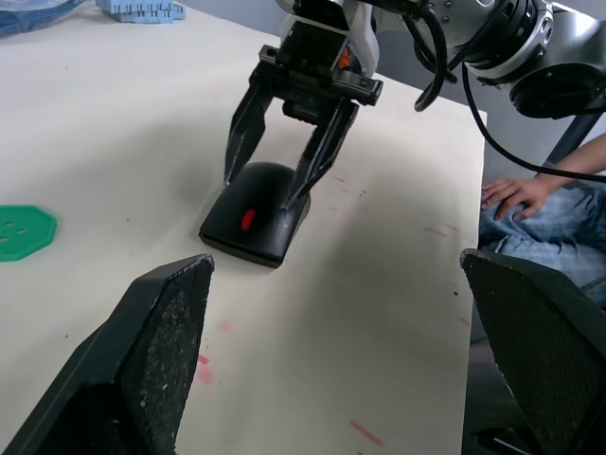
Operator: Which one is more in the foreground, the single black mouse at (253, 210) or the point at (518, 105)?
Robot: The single black mouse at (253, 210) is in front.
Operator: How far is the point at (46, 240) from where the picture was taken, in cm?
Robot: It's 21.9 centimetres away.
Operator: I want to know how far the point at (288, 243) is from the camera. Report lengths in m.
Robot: Looks like 0.248 metres.
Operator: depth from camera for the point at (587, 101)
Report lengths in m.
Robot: Approximately 0.286 metres.
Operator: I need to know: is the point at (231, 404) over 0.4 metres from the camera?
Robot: No.
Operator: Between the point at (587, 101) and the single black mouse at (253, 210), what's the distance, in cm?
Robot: My estimate is 27.1 centimetres.
